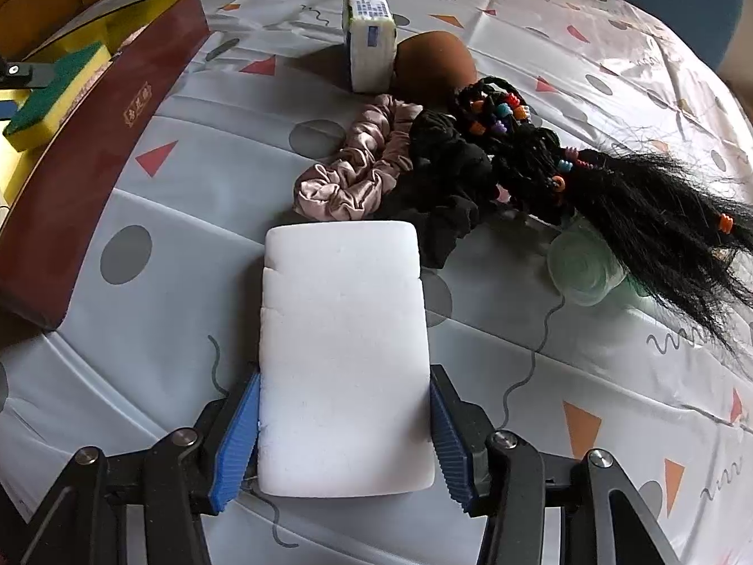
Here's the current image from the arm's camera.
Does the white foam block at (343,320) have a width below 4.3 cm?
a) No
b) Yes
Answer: a)
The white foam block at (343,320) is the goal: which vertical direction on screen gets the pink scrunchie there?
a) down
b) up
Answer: a)
